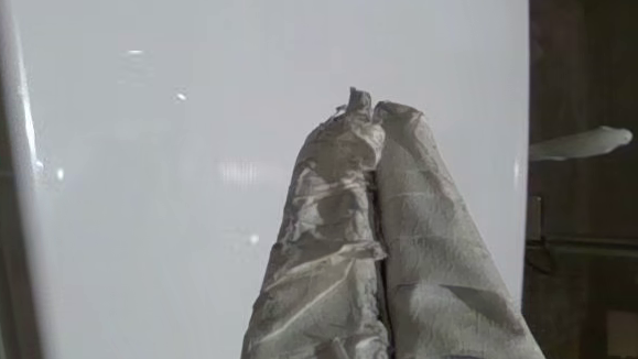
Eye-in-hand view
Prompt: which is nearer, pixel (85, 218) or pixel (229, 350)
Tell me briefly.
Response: Pixel (85, 218).

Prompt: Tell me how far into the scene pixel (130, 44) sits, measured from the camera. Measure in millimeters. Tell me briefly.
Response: Close to 271 millimeters.

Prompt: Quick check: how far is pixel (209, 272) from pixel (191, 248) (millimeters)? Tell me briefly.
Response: About 15 millimeters.

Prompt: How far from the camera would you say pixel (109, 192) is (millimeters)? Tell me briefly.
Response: 263 millimeters, roughly.

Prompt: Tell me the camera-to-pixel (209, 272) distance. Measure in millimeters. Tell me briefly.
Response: The camera is 300 millimeters from pixel (209, 272).

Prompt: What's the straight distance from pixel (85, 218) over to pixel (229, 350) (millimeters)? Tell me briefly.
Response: 91 millimeters or so.

